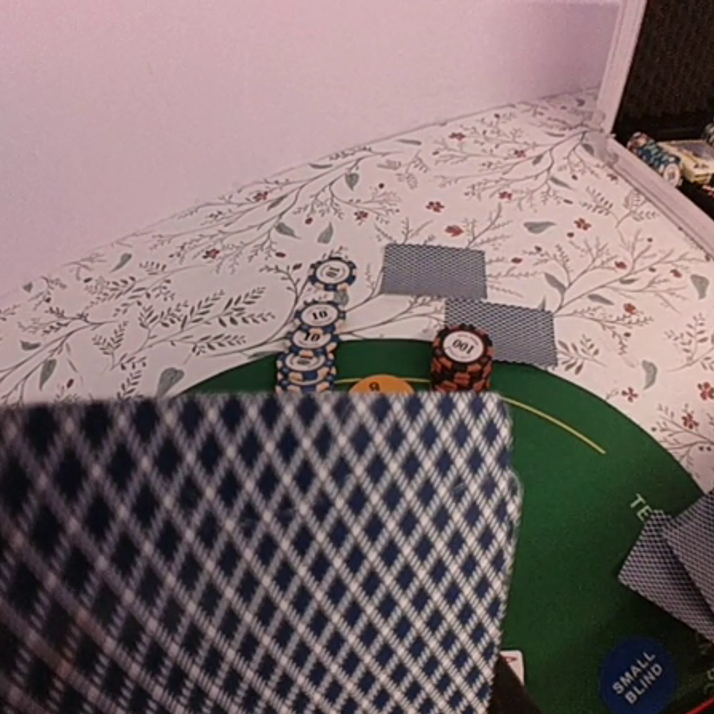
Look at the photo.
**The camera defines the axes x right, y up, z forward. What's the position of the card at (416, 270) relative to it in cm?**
(6.1, 8.7, 43.9)

